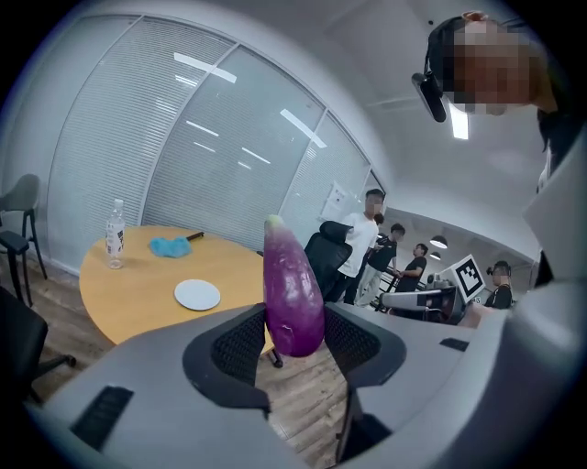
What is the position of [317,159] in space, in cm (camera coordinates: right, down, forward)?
(24.8, -79.8, 132.9)

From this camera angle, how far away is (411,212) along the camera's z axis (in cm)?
200.4

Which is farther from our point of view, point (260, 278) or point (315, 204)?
point (315, 204)

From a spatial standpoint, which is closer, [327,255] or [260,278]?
[260,278]

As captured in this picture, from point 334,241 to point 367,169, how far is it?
4.776 ft

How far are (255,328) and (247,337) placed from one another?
0.011 metres

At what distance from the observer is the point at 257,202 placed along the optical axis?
1.158 m

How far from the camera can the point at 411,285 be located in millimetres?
1657

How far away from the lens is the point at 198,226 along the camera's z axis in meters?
0.953

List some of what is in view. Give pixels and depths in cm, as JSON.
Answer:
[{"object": "eggplant", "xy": [290, 291], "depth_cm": 10.4}, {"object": "blue cloth", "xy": [169, 245], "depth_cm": 51.3}]

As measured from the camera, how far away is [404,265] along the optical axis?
263.5 cm

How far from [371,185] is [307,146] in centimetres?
138.0

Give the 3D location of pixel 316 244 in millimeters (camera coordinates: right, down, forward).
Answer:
(203, 73, 1216)

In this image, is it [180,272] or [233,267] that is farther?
[233,267]

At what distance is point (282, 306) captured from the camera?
0.099 meters

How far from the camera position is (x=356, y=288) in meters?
1.931

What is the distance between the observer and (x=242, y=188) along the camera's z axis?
105.2cm

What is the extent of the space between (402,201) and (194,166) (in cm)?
306.2
